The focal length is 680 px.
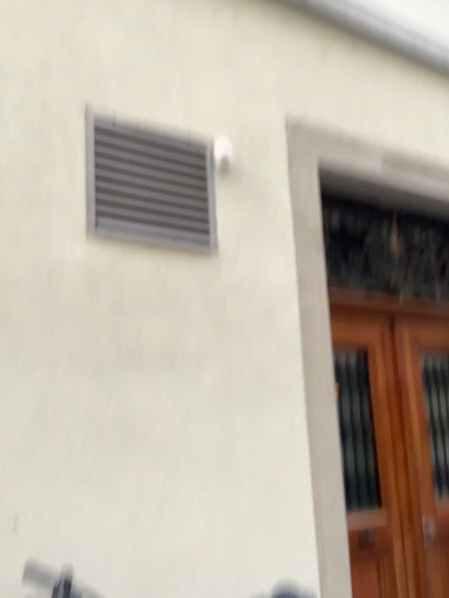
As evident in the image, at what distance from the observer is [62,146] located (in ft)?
8.26

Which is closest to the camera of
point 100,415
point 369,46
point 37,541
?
point 37,541

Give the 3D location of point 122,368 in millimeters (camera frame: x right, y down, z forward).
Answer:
(-375, 257, 2486)

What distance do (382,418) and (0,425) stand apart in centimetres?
226

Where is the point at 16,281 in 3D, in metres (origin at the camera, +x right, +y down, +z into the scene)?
(-0.71, -0.06, 2.30)

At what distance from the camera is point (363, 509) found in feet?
11.6

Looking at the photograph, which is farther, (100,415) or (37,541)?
(100,415)

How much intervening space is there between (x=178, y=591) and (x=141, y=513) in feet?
1.07

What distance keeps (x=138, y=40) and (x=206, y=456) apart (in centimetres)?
173

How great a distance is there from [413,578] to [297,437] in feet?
4.38

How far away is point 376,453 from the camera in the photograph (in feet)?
12.1

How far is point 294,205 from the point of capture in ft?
10.4

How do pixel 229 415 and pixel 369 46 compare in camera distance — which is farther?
pixel 369 46

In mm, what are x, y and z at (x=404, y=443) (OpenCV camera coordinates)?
(1002, 809, 3789)

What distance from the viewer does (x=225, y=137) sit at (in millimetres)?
3038

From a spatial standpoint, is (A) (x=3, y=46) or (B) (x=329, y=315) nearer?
(A) (x=3, y=46)

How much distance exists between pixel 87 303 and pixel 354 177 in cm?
177

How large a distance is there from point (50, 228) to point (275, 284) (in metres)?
1.06

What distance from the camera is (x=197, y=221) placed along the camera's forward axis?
2876mm

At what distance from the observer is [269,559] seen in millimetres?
2729

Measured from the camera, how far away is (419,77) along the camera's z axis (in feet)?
13.4

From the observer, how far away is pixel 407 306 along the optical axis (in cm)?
398

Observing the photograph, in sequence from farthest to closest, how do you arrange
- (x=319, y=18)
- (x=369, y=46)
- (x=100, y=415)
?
(x=369, y=46) > (x=319, y=18) > (x=100, y=415)
